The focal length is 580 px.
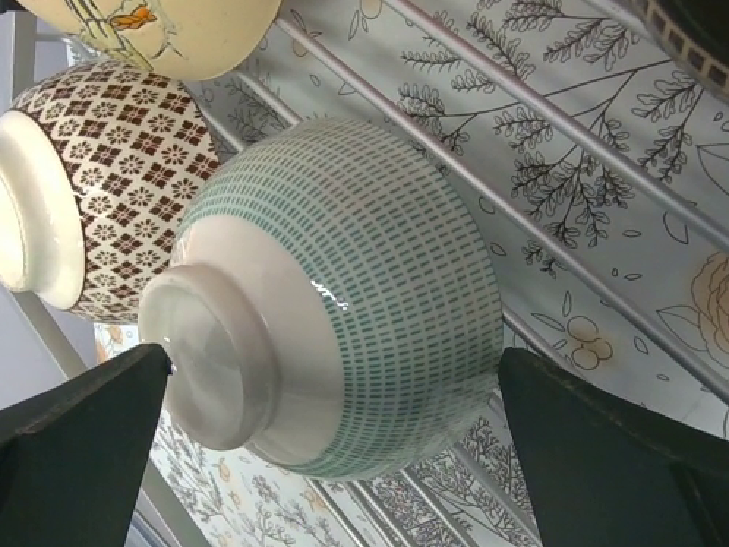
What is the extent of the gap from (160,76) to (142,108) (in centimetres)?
1.5

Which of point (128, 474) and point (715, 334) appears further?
point (715, 334)

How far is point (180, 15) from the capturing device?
155 millimetres

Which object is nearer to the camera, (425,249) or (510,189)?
(425,249)

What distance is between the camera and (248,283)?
134mm

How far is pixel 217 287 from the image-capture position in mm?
134

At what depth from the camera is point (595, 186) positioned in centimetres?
17.0

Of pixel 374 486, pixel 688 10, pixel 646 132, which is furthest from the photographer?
pixel 374 486

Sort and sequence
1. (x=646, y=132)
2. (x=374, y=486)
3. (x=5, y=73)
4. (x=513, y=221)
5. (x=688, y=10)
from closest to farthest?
(x=688, y=10) < (x=646, y=132) < (x=513, y=221) < (x=374, y=486) < (x=5, y=73)

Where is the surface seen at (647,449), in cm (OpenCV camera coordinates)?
(4.0, 2.5, 8.3)

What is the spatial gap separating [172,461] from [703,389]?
0.36m

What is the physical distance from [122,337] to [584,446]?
14.75 inches

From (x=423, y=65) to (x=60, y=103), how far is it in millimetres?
122

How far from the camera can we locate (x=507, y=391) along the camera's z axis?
0.480 ft

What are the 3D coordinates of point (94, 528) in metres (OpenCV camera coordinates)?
(-0.052, 0.049, 0.106)

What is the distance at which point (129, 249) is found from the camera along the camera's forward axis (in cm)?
18.9

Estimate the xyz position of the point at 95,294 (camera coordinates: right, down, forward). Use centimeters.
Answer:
(-9.6, 0.8, 19.9)

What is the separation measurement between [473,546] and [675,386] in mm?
112

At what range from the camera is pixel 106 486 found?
0.367 ft

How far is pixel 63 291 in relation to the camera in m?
0.20

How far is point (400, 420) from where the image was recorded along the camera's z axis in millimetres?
136

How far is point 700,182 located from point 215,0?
0.446ft

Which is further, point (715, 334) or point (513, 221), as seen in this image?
point (513, 221)
